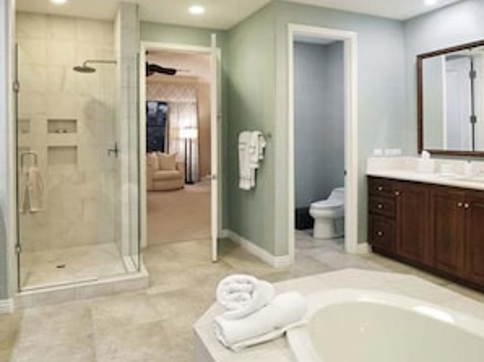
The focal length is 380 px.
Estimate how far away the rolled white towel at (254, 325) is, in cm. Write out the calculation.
Opposite edges: (216, 339), (307, 305)
True size: about 41.0 cm
Apparent size = sqrt((307 - 216)^2 + (339 - 305)^2) = 97 px
Depth = focal length * true size / apparent size = 380 * 41.0 / 97 = 160.6 cm
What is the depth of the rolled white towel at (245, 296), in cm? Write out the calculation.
Opposite edges: (215, 294), (276, 294)
True size: about 27.3 cm
Apparent size = 276 - 215 = 61 px
Depth = focal length * true size / apparent size = 380 * 27.3 / 61 = 170.1 cm
